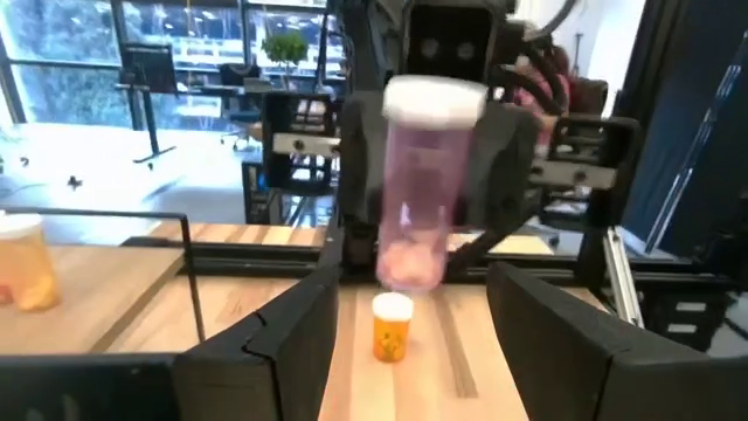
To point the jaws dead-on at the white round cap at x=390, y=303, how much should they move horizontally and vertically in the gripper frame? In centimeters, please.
Right: 0.3 centimeters; down: 18.3 centimeters.
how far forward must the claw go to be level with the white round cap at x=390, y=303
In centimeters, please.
26.8 centimeters.
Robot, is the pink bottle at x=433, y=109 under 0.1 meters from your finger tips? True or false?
true
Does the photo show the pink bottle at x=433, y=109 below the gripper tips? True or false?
False.
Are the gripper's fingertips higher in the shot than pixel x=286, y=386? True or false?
True.
